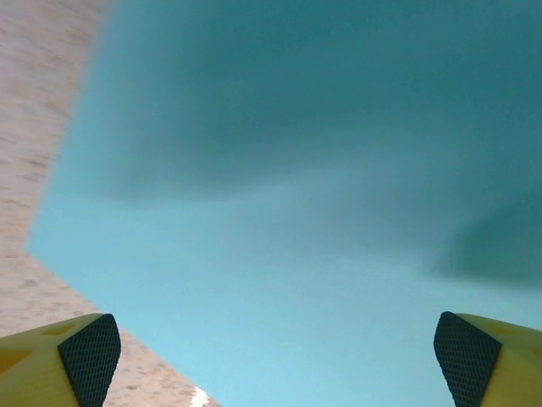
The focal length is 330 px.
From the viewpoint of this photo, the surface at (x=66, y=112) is 126 mm away.
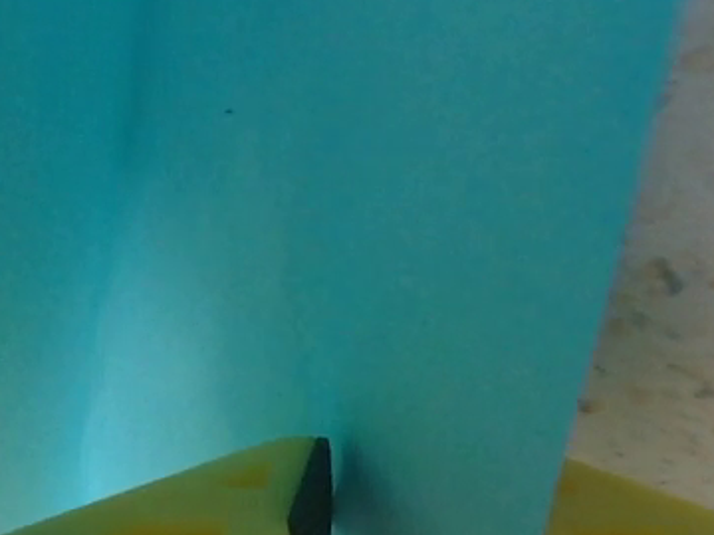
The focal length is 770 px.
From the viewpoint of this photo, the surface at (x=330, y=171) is 101 mm away.
